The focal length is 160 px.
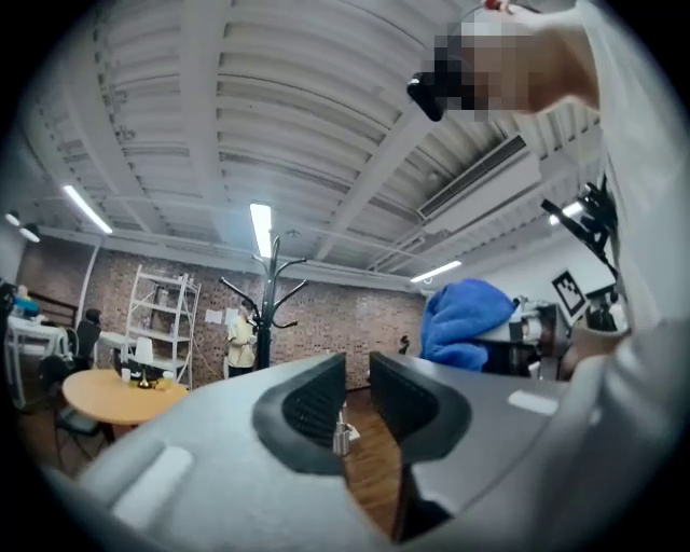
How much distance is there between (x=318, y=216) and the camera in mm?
2235

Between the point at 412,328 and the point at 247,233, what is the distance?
4.23m

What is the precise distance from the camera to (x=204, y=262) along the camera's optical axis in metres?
2.37

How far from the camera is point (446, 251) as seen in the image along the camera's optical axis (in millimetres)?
3139

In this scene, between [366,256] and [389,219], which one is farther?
[366,256]

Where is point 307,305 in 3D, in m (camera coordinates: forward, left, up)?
(3.023, 0.804, -0.588)

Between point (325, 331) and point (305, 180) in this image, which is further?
point (325, 331)

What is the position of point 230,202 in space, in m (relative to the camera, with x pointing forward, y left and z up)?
(1.809, 1.632, 0.998)

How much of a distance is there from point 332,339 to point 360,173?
9.130ft

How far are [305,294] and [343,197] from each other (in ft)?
6.39

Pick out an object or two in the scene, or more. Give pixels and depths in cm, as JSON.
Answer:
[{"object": "rack", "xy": [268, 297], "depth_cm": 59.4}]

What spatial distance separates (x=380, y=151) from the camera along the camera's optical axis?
1248 mm

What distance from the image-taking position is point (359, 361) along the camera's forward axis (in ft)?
10.07

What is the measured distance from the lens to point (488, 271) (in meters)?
2.68

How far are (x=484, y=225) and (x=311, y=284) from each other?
3.40 metres

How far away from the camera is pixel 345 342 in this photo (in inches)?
121.75

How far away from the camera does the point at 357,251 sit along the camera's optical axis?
3.19 m

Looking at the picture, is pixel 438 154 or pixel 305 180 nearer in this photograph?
pixel 438 154
